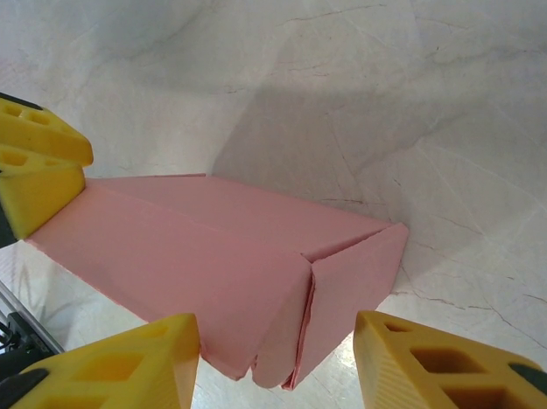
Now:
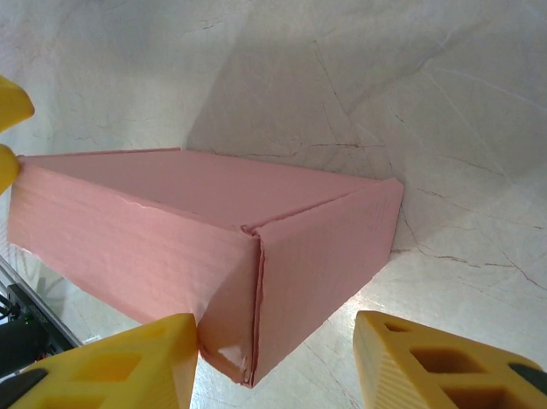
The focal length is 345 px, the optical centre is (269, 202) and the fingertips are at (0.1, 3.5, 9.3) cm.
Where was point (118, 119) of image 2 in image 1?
[141, 162]
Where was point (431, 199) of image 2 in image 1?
[423, 250]
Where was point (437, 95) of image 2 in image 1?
[428, 166]
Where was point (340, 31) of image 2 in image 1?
[349, 108]
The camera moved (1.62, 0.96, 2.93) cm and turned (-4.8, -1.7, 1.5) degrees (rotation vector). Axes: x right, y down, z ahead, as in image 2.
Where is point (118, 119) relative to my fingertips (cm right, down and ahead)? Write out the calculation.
Same point in image 1: (141, 162)
Lens distortion: small
With the camera's turn undone = (141, 162) rotated by (4.8, 1.7, -1.5) degrees = (150, 136)
Parallax in x = 150 - 118 = 32 px
Pixels from centre = 150 - 269 = -119 px
Depth = (focal length * move right - pixels from centre * move ahead) / parallax = (345 * 1.62 - (-119) * 2.93) / 32 = (558.9 - (-348.67)) / 32 = 907.57 / 32 = 28.4 cm
Right of the camera ≈ -12.6 cm
Down from the camera ≈ -6.9 cm
From the fingertips = (right, down, depth) - fingertips = (-12.6, -6.9, 28.4) - (0.1, 3.5, 9.3) = (-12.7, -10.4, 19.1) cm
Between the fingers? no
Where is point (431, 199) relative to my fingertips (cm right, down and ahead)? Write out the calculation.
Same point in image 1: (423, 250)
Lens distortion: small
With the camera's turn undone = (423, 250) rotated by (4.8, 1.7, -1.5) degrees = (435, 217)
Parallax in y = 217 - 199 = 18 px
Pixels from centre = 217 - 202 = 15 px
Depth = (focal length * move down - pixels from centre * move ahead) / parallax = (345 * 0.96 - 15 * 2.93) / 18 = (331.2 - 43.95) / 18 = 287.25 / 18 = 16.0 cm
Right of the camera = (x - centre x) * depth / focal length = (431 - 269) * 16.0 / 345 = 7.5 cm
Down from the camera = (y - centre y) * depth / focal length = (199 - 202) * 16.0 / 345 = -0.1 cm
From the fingertips = (right, down, depth) - fingertips = (7.5, -0.1, 16.0) - (0.1, 3.5, 9.3) = (7.4, -3.6, 6.7) cm
Between the fingers? no
